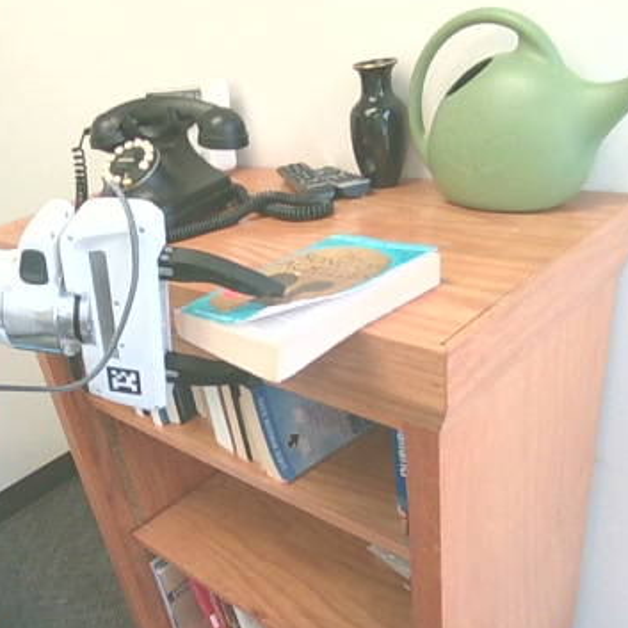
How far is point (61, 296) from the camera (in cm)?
56.8
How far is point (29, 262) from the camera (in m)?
0.538
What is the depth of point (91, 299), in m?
0.576
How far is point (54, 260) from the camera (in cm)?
54.2
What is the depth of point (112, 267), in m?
0.547
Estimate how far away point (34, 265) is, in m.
0.540
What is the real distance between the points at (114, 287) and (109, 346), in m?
0.067
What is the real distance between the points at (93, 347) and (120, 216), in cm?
13.5
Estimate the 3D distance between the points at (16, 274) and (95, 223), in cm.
9.4
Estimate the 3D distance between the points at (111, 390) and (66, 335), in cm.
7.8
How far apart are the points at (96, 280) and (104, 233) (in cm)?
4.9
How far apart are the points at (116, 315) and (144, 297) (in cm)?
3.5
